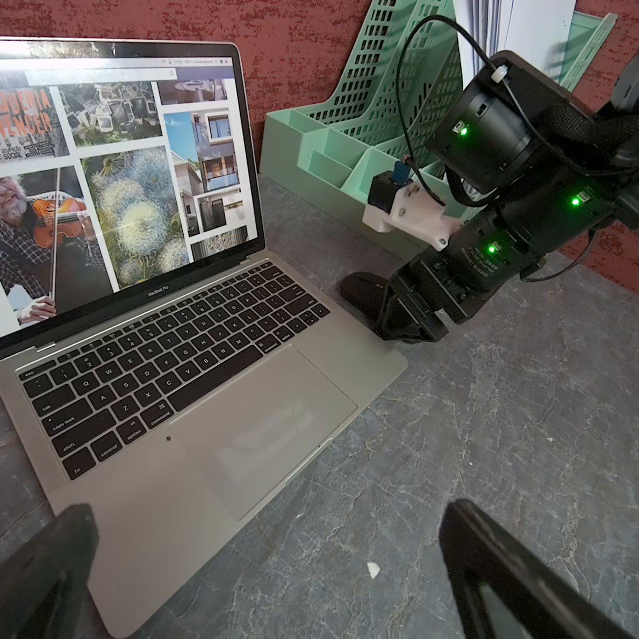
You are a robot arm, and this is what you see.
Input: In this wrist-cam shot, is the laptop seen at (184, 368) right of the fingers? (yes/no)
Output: no
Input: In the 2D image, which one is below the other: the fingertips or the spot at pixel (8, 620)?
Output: the spot at pixel (8, 620)
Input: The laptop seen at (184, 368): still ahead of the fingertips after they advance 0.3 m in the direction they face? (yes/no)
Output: no
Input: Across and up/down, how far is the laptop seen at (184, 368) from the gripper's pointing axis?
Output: left: 0.074 m, down: 0.096 m
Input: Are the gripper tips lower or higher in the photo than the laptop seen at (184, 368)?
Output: lower
